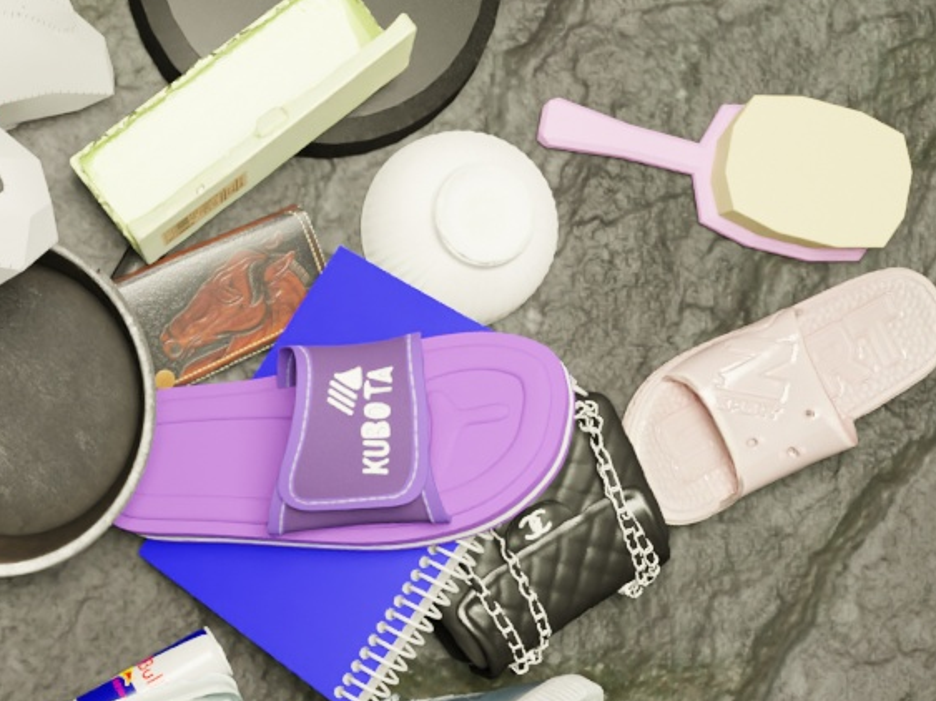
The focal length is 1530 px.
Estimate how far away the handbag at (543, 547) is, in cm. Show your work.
Opposite edges: (620, 420), (458, 659)
Real size parallel to the image plane ≈ 16.3 cm
Apparent size = √((620 - 458)² + (659 - 420)²) = 289 px
Distance from the camera = focal length · real size / apparent size = 1530 · 16.3 / 289 = 86.3 cm
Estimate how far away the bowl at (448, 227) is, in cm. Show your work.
Opposite edges: (379, 170), (551, 266)
Real size parallel to the image plane ≈ 11.5 cm
Apparent size = √((551 - 379)² + (266 - 170)²) = 197 px
Distance from the camera = focal length · real size / apparent size = 1530 · 11.5 / 197 = 89.3 cm
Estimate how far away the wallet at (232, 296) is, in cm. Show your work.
Opposite edges: (143, 331), (325, 257)
Real size parallel to the image plane ≈ 11.3 cm
Apparent size = √((325 - 143)² + (331 - 257)²) = 196 px
Distance from the camera = focal length · real size / apparent size = 1530 · 11.3 / 196 = 88.2 cm
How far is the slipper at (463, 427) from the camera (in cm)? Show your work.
Opposite edges: (145, 458), (571, 432)
Real size parallel to the image plane ≈ 21.9 cm
Apparent size = √((571 - 145)² + (458 - 432)²) = 427 px
Distance from the camera = focal length · real size / apparent size = 1530 · 21.9 / 427 = 78.5 cm
